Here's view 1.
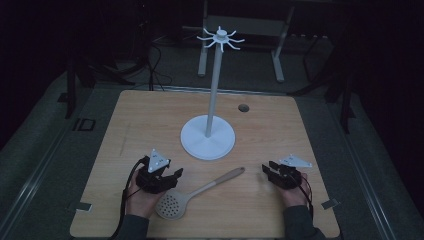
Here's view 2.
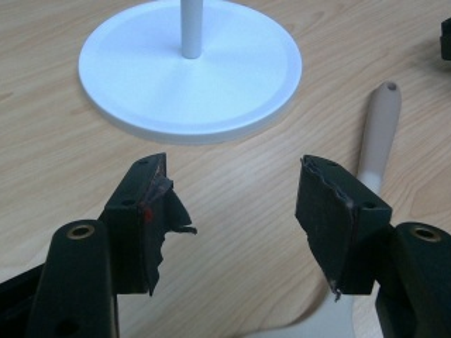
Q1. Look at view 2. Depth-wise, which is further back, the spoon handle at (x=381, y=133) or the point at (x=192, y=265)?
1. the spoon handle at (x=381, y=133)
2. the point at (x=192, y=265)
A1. 1. the spoon handle at (x=381, y=133)

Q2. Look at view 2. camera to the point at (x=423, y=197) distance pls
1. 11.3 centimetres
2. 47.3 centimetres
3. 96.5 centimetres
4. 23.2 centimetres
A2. 4. 23.2 centimetres

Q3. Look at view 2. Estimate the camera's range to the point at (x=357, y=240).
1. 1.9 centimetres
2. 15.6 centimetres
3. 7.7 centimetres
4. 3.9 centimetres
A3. 3. 7.7 centimetres

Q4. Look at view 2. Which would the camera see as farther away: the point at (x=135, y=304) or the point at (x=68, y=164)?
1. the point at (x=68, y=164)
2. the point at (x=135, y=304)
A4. 1. the point at (x=68, y=164)

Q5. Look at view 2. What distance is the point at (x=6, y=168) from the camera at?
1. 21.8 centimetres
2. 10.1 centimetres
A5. 1. 21.8 centimetres

